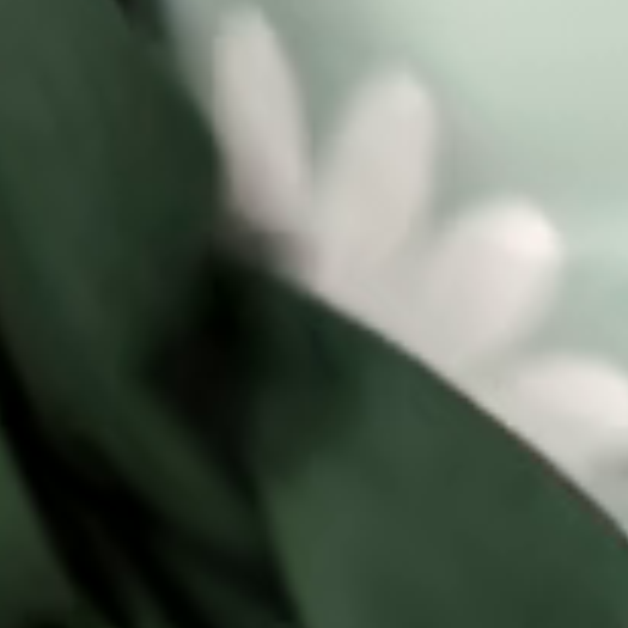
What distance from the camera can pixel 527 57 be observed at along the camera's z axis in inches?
5.69

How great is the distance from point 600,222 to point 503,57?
0.020 metres

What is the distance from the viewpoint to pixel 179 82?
0.586 ft

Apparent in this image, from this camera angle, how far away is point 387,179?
0.163 m

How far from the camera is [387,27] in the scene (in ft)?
0.508

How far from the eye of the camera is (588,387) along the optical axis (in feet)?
0.511

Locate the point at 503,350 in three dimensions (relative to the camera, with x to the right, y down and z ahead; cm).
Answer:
(2.2, 0.4, 16.2)

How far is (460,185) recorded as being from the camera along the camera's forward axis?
157mm

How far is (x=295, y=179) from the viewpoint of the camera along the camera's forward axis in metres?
0.173

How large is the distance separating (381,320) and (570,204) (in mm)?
34

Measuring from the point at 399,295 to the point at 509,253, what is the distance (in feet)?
0.060

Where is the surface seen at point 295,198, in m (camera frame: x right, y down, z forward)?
(-0.002, -0.014, 0.174)

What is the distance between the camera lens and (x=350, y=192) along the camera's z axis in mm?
168

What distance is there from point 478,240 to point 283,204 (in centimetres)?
2.9

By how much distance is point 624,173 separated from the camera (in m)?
0.142

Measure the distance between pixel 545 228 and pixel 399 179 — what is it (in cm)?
2.0

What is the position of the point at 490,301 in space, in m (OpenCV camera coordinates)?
(0.020, -0.001, 0.160)
